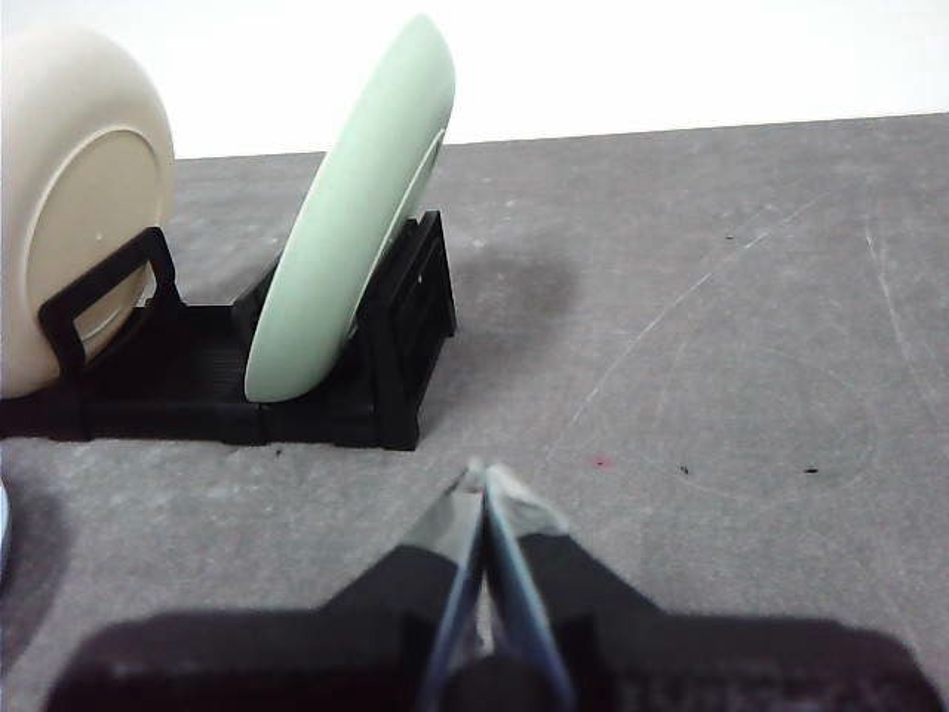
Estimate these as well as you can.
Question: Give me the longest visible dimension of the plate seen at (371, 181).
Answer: 17.4 cm

